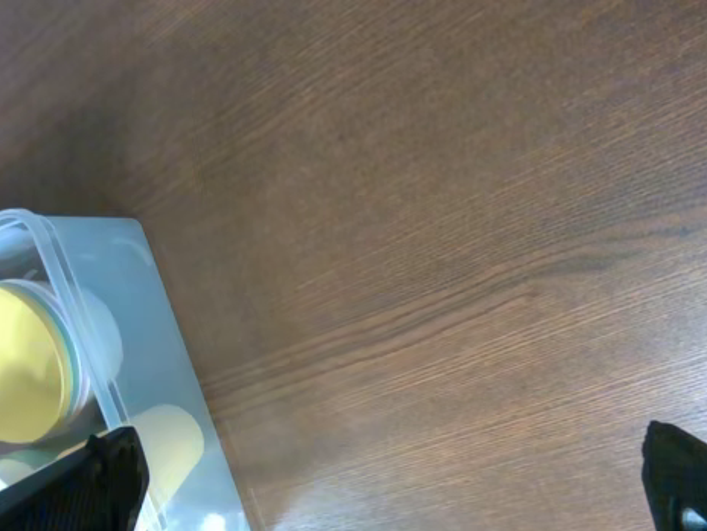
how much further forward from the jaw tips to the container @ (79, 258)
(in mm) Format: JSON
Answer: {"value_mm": 214}
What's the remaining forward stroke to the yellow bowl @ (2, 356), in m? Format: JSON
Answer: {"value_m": 0.226}
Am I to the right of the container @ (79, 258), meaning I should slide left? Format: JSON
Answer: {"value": true}
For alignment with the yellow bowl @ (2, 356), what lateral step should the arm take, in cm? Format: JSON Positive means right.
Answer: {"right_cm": -27.9}
